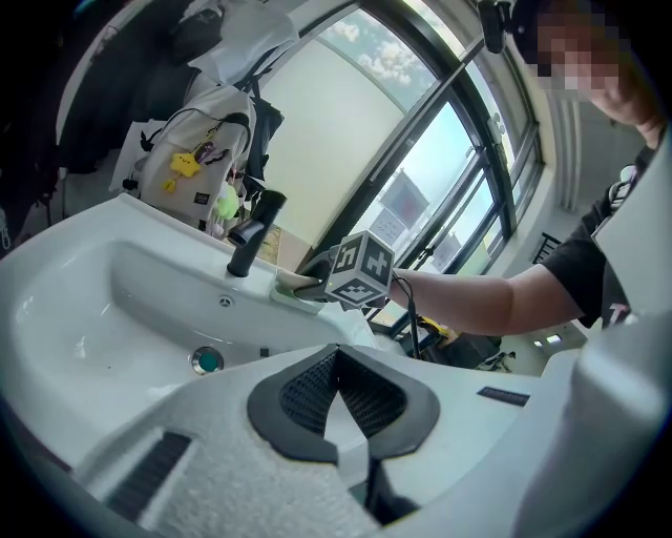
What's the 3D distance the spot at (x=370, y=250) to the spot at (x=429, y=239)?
151.0 cm.
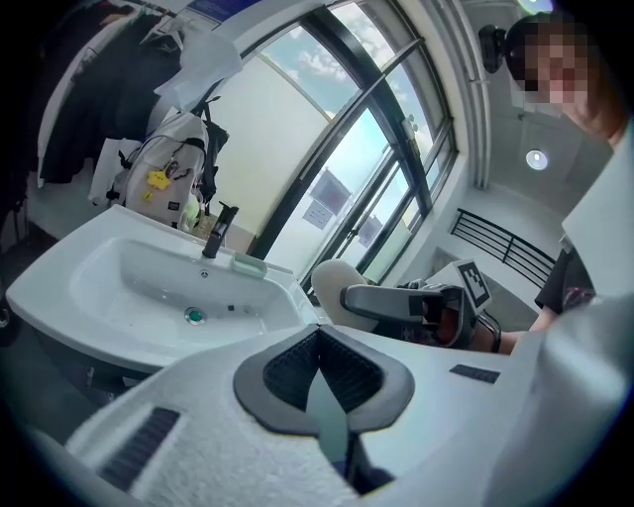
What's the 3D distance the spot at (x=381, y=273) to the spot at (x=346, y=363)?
312.2 cm.
